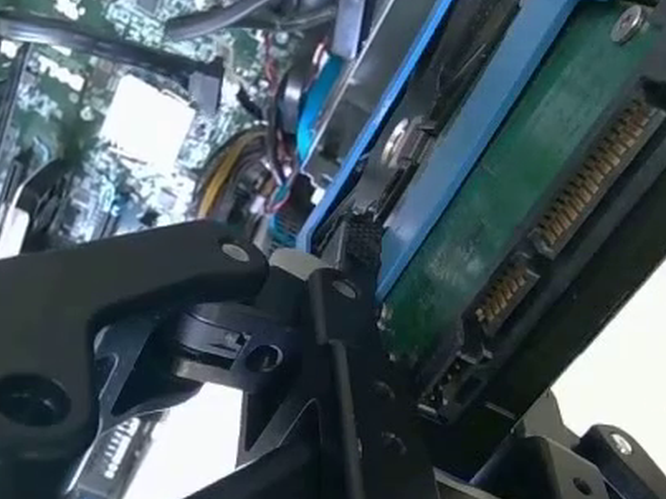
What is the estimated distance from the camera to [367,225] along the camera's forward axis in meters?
0.146

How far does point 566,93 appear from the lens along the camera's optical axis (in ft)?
0.342

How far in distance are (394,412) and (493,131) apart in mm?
60

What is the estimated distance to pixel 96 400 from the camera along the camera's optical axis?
0.229 ft

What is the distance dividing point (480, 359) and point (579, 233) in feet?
0.082

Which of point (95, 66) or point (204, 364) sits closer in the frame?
point (204, 364)

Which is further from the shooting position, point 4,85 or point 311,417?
point 4,85

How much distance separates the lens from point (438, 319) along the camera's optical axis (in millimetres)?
111

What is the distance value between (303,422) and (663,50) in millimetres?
70

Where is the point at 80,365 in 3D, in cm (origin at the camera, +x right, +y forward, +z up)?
(-2.7, 7.2, -1.3)

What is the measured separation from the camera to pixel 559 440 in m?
0.110

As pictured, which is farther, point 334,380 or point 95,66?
point 95,66

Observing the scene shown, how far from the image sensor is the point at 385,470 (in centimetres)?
7.4

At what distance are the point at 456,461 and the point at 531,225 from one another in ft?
0.137

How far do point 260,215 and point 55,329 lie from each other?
34.9cm

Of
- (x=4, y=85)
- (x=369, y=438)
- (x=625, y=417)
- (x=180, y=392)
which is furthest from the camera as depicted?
(x=625, y=417)

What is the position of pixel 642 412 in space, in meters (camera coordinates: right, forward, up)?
(0.252, 0.506, -0.132)

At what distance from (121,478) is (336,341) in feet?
1.216

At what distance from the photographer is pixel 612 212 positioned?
89 mm

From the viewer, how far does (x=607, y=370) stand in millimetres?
489

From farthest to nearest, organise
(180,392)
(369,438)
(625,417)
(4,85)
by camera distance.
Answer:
(625,417), (4,85), (180,392), (369,438)

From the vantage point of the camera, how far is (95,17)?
1.256 ft

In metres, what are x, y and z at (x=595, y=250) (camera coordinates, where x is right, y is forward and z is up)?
(0.037, 0.091, 0.000)
